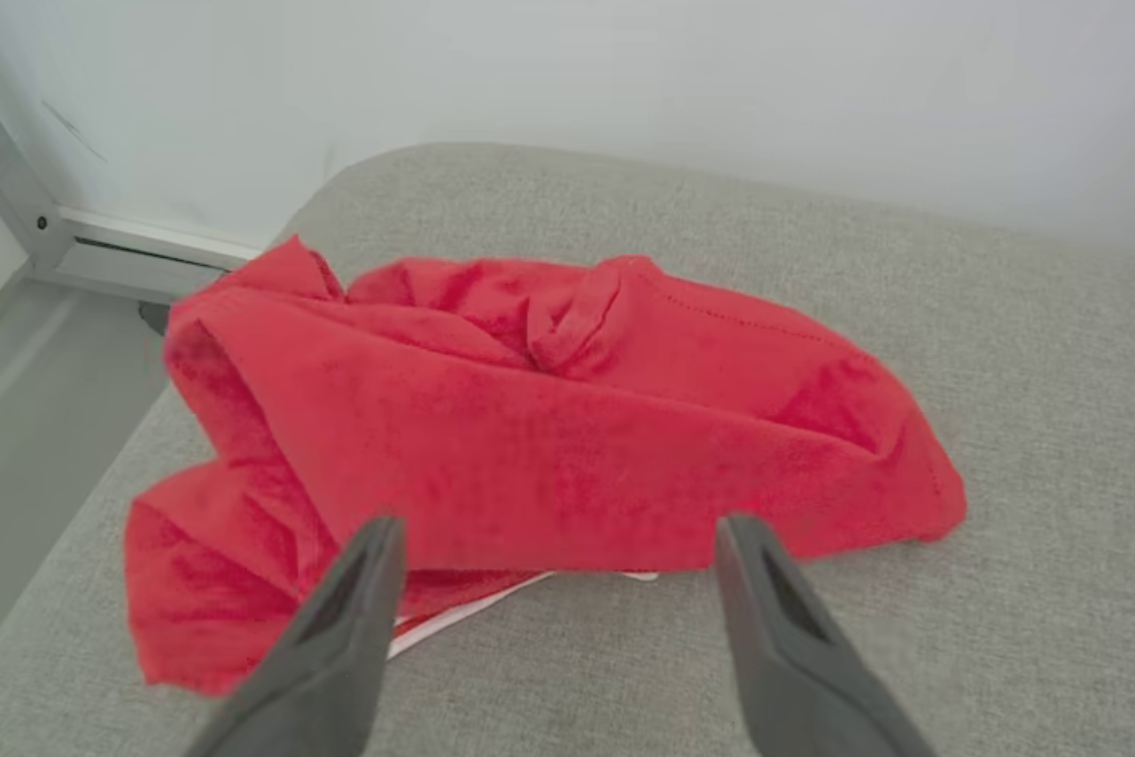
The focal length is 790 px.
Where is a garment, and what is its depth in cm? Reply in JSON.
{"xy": [541, 414], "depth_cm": 19.4}
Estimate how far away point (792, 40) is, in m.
0.438
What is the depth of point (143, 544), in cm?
22.9
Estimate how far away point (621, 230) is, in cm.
33.3
